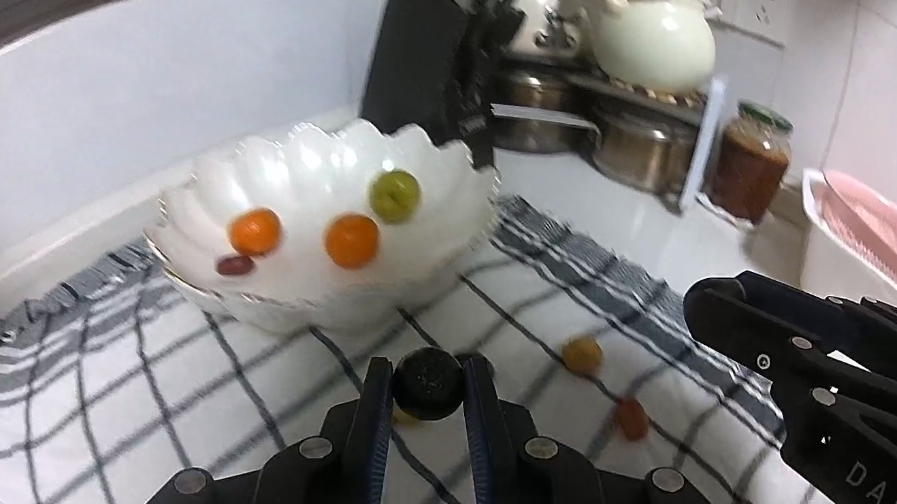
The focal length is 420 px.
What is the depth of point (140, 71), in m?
0.31
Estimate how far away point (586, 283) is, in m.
0.34
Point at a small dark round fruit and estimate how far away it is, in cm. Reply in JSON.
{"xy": [426, 382], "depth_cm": 11.1}
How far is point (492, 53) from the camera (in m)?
0.38
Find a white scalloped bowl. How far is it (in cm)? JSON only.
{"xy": [313, 176], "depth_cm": 42.2}
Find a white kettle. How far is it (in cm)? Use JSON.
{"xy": [649, 32], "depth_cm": 34.8}
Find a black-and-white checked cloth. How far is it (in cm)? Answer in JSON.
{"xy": [109, 385], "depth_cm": 23.1}
